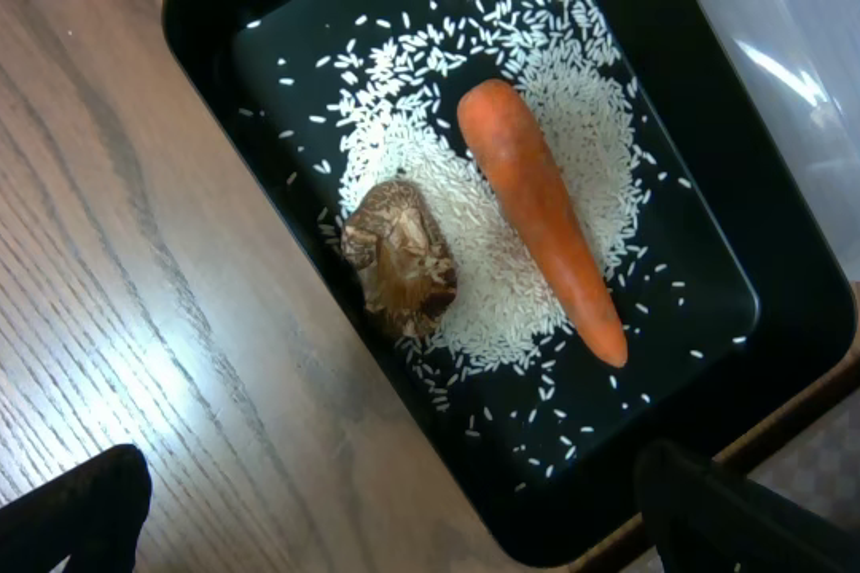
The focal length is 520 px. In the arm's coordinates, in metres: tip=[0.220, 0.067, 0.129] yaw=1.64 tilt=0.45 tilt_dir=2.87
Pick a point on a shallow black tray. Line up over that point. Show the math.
Shallow black tray: at (714, 395)
Going straight down, the gripper lands at: (343, 350)
Gap right in the picture ≈ 0.177 m
Gap up in the picture ≈ -0.022 m
Picture right, in the arm's axes = (cos(yaw), sin(yaw)) = (cos(1.64), sin(1.64)) = (-0.069, 0.998)
Picture up, in the arm's axes = (-sin(yaw), cos(yaw)) = (-0.998, -0.069)
Move = gap right · picture right + gap up · picture up = 0.177 · (-0.069, 0.998) + (-0.022) · (-0.998, -0.069) = (0.010, 0.178) m
Goal = tip + move = (0.220, 0.067) + (0.010, 0.178) = (0.230, 0.245) m
Distance to move = √(0.010² + 0.178²) = 0.178 m
Lined up before the move (within 0.02 m)? 0.178 ≥ 0.02, so no
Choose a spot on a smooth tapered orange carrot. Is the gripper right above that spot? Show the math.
Smooth tapered orange carrot: at (502, 132)
Going straight down, the gripper lands at: (343, 350)
Gap right in the picture ≈ 0.062 m
Gap up in the picture ≈ 0.092 m
Picture right, in the arm's axes = (cos(yaw), sin(yaw)) = (cos(1.64), sin(1.64)) = (-0.069, 0.998)
Picture up, in the arm's axes = (-sin(yaw), cos(yaw)) = (-0.998, -0.069)
Move = gap right · picture right + gap up · picture up = 0.062 · (-0.069, 0.998) + 0.092 · (-0.998, -0.069) = (-0.096, 0.056) m
Goal = tip + move = (0.220, 0.067) + (-0.096, 0.056) = (0.124, 0.123) m
Distance to move = √((-0.096)² + 0.056²) = 0.111 m
Lined up (within 0.02 m)? 0.111 ≥ 0.02, so no
